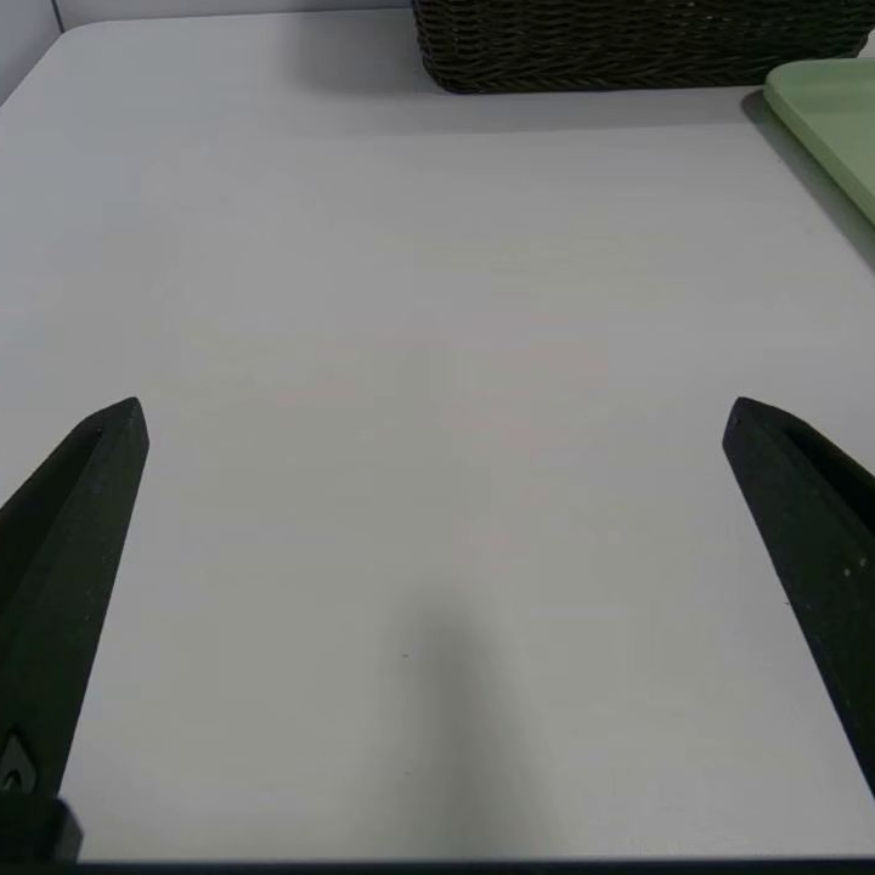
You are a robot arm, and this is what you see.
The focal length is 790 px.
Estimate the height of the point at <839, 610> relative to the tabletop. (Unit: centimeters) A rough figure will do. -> About 9 cm
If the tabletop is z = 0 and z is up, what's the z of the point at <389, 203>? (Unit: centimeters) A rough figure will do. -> About 0 cm
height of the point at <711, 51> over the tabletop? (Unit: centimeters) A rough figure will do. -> About 2 cm
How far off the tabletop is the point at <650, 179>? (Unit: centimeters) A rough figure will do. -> About 0 cm
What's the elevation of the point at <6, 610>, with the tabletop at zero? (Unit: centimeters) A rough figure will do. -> About 11 cm
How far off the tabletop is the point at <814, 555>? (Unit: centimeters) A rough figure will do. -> About 10 cm
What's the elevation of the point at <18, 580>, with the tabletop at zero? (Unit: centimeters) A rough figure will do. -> About 11 cm
